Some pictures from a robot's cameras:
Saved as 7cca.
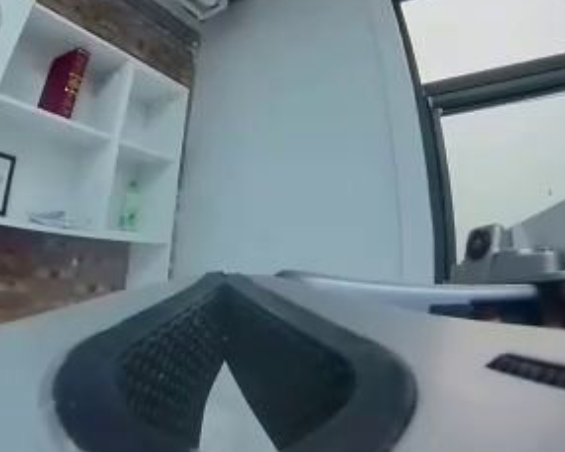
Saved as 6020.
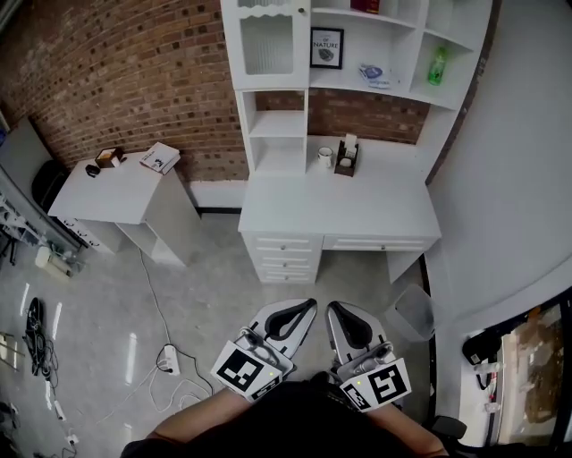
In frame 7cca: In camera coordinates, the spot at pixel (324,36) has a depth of 119 cm.
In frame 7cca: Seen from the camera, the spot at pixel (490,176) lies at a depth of 117 cm.
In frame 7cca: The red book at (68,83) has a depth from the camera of 71 cm.
